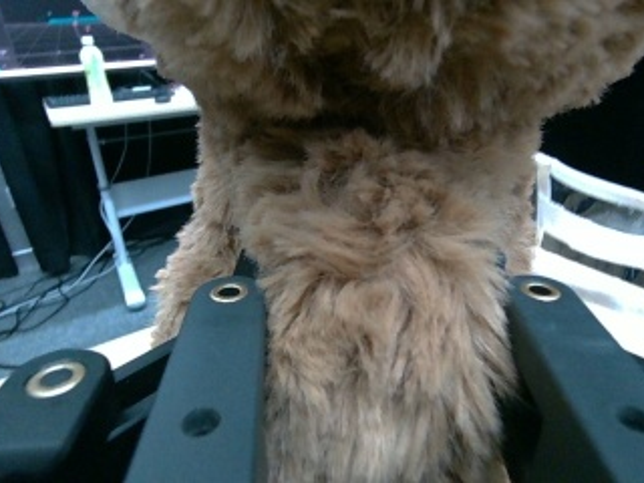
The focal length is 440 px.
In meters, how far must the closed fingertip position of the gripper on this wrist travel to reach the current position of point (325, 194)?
0.030

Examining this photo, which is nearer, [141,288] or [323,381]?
[323,381]

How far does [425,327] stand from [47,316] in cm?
195.2

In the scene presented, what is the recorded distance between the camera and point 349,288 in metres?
0.072

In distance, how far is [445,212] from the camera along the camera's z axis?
7.7cm

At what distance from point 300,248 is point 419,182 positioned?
24mm

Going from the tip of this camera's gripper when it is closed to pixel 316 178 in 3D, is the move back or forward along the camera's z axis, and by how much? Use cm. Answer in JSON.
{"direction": "back", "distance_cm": 2.9}

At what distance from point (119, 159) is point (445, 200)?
2116 mm

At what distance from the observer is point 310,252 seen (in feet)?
0.246

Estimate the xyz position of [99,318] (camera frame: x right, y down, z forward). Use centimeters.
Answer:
(-84.3, 29.4, 167.2)

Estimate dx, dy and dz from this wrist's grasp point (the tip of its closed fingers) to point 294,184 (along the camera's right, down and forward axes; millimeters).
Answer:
(-13, -6, -27)

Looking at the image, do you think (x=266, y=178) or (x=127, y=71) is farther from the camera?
(x=127, y=71)

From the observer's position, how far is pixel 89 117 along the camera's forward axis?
138.5 cm

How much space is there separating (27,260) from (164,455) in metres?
2.306

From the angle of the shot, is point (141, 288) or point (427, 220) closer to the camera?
point (427, 220)

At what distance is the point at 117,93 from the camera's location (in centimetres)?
161.1

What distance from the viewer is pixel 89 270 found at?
1.964 meters

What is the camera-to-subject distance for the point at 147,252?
2.154 metres

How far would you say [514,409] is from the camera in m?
0.068

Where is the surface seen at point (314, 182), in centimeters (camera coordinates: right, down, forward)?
(-0.1, -1.1, 7.9)

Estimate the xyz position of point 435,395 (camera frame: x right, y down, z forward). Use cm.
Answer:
(1.7, 2.4, 6.6)

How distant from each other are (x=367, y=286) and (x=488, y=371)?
2.4 cm

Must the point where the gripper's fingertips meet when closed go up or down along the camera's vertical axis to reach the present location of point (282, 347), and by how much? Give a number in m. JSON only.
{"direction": "down", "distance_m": 0.021}

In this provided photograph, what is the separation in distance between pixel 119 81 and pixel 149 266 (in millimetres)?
798

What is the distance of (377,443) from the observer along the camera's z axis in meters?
0.066
